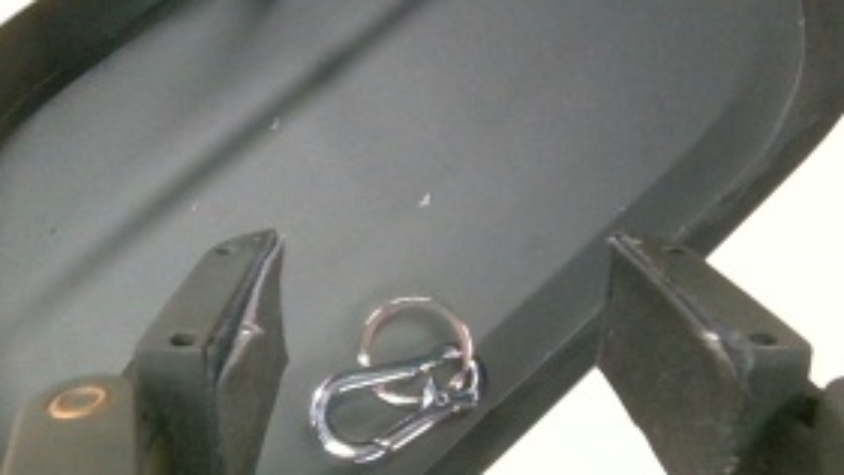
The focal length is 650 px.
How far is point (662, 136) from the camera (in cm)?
20.3
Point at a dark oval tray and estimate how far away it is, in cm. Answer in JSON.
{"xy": [548, 64], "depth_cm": 20.3}
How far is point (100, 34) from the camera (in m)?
0.184
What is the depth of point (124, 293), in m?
0.175
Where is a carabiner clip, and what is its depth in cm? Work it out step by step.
Pixel: (455, 398)
Edge pixels: (312, 428), (478, 385)
Apparent span = √((478 - 312)² + (428 - 385)²) = 171 px
Real span ≈ 4.6 cm
Depth = focal length · real span / apparent span = 650 · 4.6 / 171 = 17.5 cm
